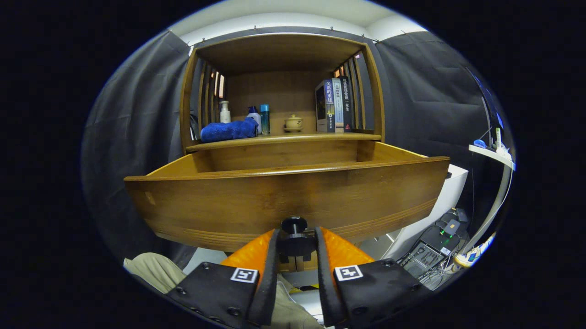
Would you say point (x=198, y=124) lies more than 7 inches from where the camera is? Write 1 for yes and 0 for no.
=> 1
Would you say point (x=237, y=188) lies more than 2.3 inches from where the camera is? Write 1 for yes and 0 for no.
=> 1
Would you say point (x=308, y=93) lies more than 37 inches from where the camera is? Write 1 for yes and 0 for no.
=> 0
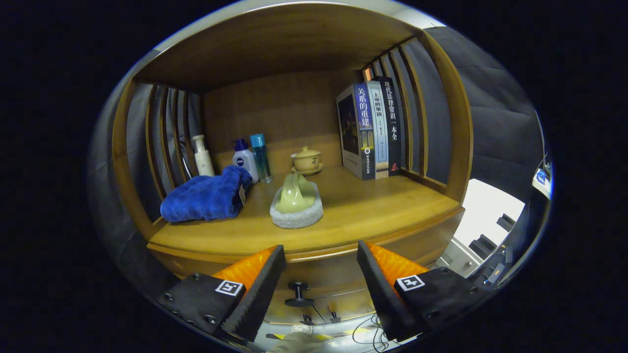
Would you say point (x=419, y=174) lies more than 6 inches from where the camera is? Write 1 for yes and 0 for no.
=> 1
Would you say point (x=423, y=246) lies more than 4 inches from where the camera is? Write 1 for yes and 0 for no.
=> 1
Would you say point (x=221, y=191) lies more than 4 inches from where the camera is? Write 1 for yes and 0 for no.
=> 1
